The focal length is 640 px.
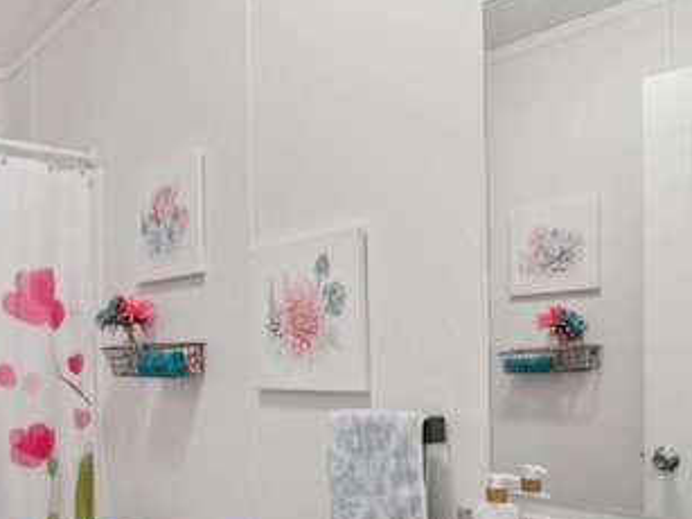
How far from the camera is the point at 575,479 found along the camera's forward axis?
1.00 m

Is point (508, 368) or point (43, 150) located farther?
point (43, 150)

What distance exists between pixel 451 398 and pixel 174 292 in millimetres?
881

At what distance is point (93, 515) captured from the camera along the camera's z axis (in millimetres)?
1793

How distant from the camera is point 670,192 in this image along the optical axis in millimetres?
983

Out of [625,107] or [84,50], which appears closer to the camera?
[625,107]

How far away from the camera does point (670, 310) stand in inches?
37.8

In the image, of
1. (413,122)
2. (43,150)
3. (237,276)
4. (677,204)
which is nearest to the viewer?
(677,204)

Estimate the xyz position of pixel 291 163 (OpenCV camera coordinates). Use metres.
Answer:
(-0.13, -0.20, 1.43)

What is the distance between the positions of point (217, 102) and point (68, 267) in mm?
711

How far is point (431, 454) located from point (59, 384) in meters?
1.20

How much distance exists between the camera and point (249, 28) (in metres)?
1.56

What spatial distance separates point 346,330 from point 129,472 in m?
0.94

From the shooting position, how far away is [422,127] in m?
1.22

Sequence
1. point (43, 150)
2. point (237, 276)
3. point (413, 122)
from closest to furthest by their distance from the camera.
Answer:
point (413, 122) → point (237, 276) → point (43, 150)

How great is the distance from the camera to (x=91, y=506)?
1785 mm

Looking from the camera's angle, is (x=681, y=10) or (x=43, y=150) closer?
(x=681, y=10)

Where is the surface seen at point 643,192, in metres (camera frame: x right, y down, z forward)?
(0.40, -0.08, 1.01)

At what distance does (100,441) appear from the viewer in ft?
6.06

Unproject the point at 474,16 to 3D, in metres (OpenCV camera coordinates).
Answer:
(0.20, -0.39, 1.18)

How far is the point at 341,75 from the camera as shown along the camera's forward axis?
53.5 inches

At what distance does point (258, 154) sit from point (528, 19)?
0.62m

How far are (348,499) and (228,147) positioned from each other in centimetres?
89
